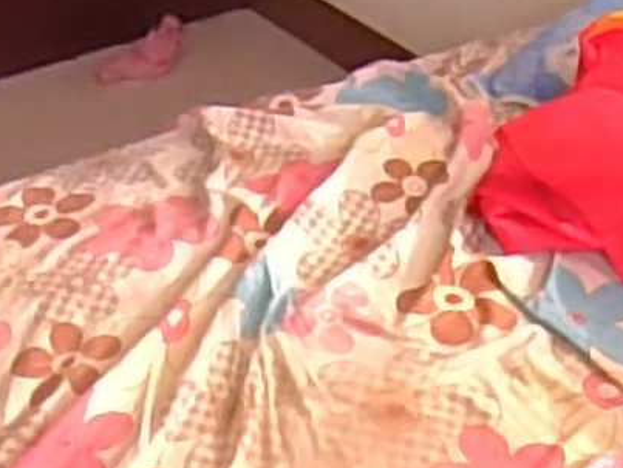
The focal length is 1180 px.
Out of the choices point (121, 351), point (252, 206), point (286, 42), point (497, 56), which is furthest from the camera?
point (286, 42)

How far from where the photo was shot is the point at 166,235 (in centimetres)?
110.9

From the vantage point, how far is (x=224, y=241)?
3.558 ft

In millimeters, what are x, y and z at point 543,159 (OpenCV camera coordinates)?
(210, -67, 1055)

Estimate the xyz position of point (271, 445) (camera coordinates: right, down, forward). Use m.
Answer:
(-0.030, 0.160, 0.897)

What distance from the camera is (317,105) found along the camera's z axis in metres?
1.307

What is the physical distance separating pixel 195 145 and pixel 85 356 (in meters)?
0.336

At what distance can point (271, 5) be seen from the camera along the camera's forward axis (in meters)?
2.449

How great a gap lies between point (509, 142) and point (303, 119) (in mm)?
294

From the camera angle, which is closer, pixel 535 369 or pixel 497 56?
pixel 535 369

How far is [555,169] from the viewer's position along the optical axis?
41.38 inches

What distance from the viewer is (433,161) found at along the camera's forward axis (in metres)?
1.178

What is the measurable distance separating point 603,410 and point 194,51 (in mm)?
1663

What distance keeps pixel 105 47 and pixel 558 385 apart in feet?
5.527

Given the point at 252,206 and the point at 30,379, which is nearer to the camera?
the point at 30,379

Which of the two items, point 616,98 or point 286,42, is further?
point 286,42

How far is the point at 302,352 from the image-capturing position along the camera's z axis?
0.970 m

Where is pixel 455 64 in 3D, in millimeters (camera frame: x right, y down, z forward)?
(170, -202, 1386)

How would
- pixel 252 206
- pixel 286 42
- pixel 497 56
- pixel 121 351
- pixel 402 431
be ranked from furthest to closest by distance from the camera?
pixel 286 42 → pixel 497 56 → pixel 252 206 → pixel 121 351 → pixel 402 431

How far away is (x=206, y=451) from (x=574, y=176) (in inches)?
16.10

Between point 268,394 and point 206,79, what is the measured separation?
1.552 meters

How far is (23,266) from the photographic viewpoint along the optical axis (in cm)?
109.3

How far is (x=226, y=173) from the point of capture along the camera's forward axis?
1194 millimetres
